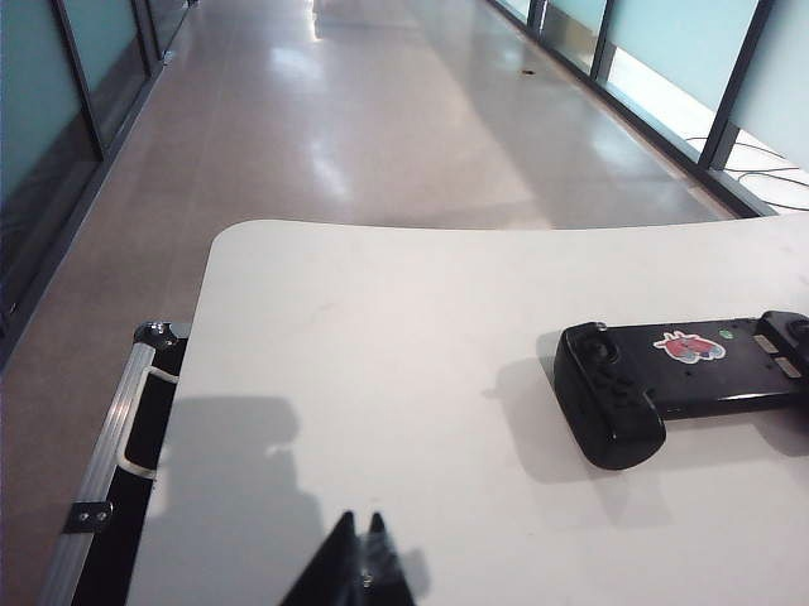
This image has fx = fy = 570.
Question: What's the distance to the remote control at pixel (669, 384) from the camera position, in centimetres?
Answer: 39.5

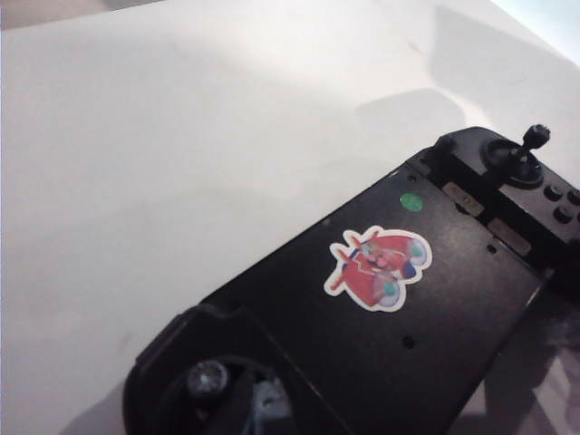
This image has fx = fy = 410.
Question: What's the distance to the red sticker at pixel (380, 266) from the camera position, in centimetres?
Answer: 15.6

